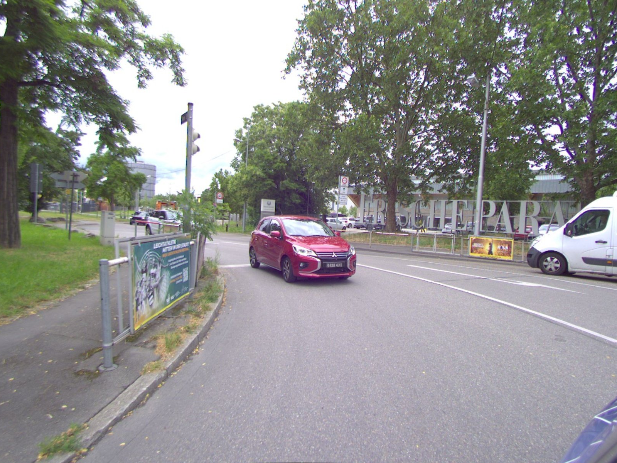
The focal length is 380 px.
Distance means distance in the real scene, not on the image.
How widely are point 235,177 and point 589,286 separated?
101 feet

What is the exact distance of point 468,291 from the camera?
799cm

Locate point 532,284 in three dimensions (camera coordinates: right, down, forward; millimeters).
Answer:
(5175, 1174, 9009)

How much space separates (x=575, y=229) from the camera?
11.2 metres

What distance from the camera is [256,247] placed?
10.6 m

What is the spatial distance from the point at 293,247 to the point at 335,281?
120 cm

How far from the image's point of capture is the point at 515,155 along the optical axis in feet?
60.3

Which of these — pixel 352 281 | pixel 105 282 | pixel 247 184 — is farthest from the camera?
pixel 247 184

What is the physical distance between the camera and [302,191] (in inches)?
1779

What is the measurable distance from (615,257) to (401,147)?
53.7ft

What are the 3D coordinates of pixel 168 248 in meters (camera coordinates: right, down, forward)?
(-1.79, 0.21, 4.86)

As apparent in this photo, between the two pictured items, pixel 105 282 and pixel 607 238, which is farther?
pixel 607 238

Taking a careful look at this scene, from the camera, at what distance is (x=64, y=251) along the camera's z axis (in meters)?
9.75

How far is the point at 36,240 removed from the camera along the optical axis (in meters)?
11.3

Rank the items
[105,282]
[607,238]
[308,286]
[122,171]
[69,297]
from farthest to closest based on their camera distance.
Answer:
[122,171], [607,238], [308,286], [69,297], [105,282]

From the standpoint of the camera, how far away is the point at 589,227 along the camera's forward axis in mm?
11273

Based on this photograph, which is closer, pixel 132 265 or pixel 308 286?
pixel 132 265

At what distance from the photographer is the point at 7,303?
488 centimetres

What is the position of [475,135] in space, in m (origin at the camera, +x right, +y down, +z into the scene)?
(11.32, -6.27, 26.24)

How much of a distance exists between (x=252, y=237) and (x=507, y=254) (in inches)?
468

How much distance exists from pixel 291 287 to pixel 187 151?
11.2 feet

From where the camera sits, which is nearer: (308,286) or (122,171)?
(308,286)

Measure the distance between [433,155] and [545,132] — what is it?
8.21m
